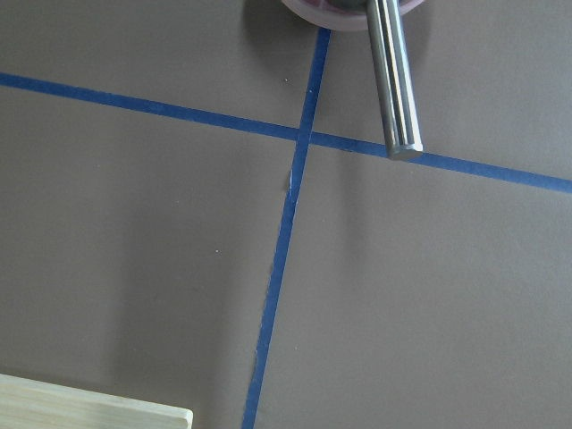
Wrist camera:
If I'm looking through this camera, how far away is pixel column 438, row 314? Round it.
I'd estimate 33 cm.
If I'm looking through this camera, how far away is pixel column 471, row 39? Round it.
I'd estimate 33 cm.
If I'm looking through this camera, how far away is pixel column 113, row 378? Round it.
I'd estimate 33 cm.
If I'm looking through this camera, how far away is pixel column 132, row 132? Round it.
I'd estimate 33 cm.
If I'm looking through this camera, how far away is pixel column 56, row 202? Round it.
I'd estimate 33 cm.
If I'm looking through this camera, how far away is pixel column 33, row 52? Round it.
I'd estimate 33 cm.
